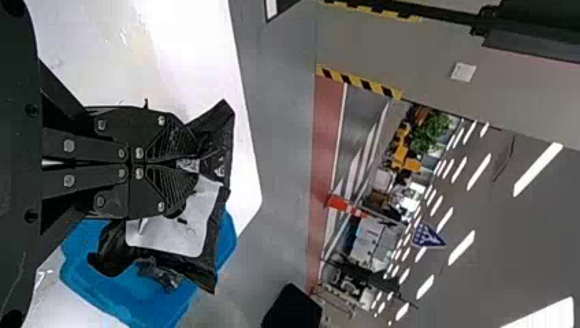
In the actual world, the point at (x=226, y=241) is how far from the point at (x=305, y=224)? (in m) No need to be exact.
4.1

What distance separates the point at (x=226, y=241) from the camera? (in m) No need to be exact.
0.6

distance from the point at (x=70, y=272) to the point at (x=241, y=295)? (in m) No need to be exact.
3.4

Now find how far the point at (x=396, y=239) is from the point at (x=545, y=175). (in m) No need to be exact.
5.5

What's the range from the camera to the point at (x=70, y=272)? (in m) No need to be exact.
0.3

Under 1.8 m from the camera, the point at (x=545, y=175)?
nope

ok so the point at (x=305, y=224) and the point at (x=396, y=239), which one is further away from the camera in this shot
point at (x=396, y=239)

